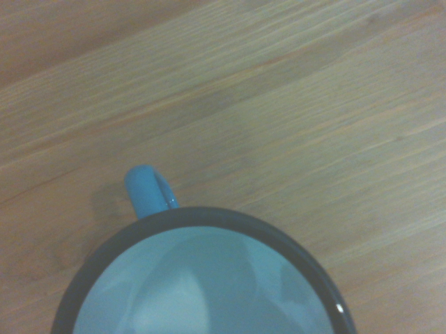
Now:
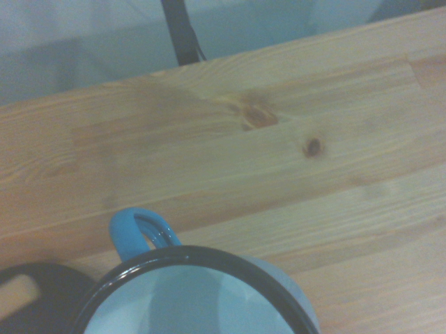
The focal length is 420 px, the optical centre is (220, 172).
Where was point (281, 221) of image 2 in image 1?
[110, 66]
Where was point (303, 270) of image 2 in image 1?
[149, 137]
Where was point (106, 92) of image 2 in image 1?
out of view
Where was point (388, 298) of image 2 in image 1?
[289, 160]
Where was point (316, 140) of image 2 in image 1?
out of view
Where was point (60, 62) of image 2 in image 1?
out of view
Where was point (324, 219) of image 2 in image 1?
[181, 52]
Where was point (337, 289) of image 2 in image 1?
[206, 158]
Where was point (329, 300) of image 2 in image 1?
[194, 177]
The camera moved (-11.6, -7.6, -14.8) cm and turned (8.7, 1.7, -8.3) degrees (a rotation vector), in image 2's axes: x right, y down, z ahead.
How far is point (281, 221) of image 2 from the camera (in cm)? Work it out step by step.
In image 1: (110, 66)
Lens distortion: small
Corrected for the turn = (110, 66) rotated by (-8.7, -1.7, 8.3) degrees = (112, 116)
Disparity in x = 112 - 281 = -169 px
Pixels from centre = 112 - 220 = -108 px
Depth = (focal length * move right - pixels from centre * move ahead) / disparity = (420 * (-11.6) - (-108) * (-14.8)) / (-169) = (-4872 - 1598.4) / (-169) = -6470.4 / (-169) = 38.3 cm
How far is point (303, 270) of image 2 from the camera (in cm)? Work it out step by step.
In image 1: (149, 137)
Lens distortion: small
Corrected for the turn = (149, 137) rotated by (-8.7, -1.7, 8.3) degrees = (138, 190)
Disparity in x = 138 - 303 = -165 px
Pixels from centre = 138 - 220 = -82 px
Depth = (focal length * move right - pixels from centre * move ahead) / disparity = (420 * (-11.6) - (-82) * (-14.8)) / (-165) = (-4872 - 1213.6) / (-165) = -6085.6 / (-165) = 36.9 cm
